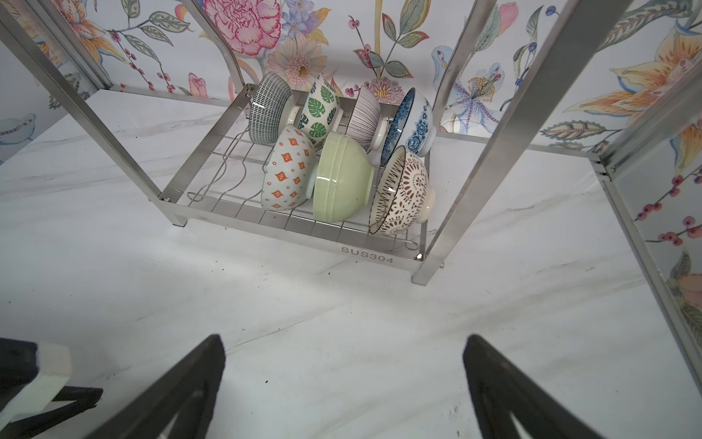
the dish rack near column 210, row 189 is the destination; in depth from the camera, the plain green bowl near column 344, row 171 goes farther
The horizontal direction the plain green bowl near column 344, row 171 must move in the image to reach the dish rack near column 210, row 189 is left.
